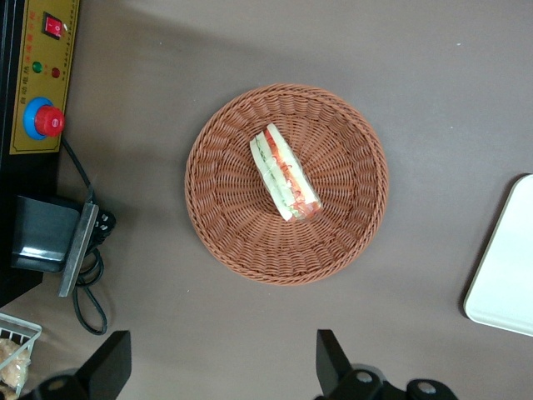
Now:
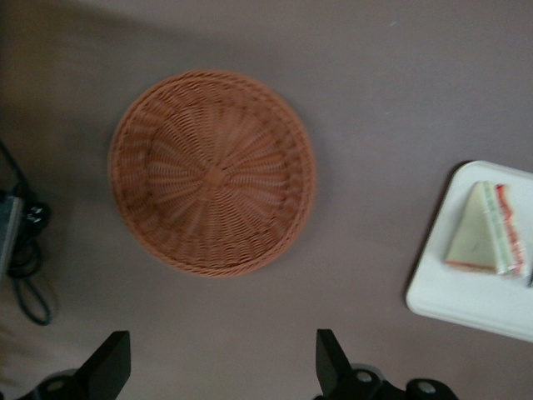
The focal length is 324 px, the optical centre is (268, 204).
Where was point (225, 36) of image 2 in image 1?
[299, 52]
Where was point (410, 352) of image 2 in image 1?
[466, 361]
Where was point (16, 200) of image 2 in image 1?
[94, 207]
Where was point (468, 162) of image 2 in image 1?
[527, 174]
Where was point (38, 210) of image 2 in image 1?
[106, 218]
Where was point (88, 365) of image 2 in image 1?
on the gripper
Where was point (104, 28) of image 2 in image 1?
[183, 43]
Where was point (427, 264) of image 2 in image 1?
[485, 274]
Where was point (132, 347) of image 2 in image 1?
[188, 357]
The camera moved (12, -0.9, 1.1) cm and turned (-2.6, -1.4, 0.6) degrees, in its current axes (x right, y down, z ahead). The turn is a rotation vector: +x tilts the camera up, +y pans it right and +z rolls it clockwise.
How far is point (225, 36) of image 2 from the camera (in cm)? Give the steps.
In image 1: (299, 52)
Lens distortion: small
Corrected for the turn = (299, 52) rotated by (2.6, 1.4, -0.6) degrees = (306, 33)
Disparity in x = 306 - 225 = 81 px
Pixels from centre = 306 - 268 = 38 px
Depth = (focal length · move right - pixels from centre · move ahead) / disparity = (324 · 12 - 38 · 1.1) / 81 = (3888 - 41.8) / 81 = 3846.2 / 81 = 47.5 cm
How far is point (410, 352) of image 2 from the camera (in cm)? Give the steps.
In image 1: (466, 361)
Lens distortion: small
Corrected for the turn = (466, 361) rotated by (2.6, 1.4, -0.6) degrees = (474, 343)
Disparity in x = 474 - 410 = 64 px
Pixels from centre = 474 - 268 = 206 px
Depth = (focal length · move right - pixels from centre · move ahead) / disparity = (324 · 12 - 206 · 1.1) / 64 = (3888 - 226.6) / 64 = 3661.4 / 64 = 57.2 cm
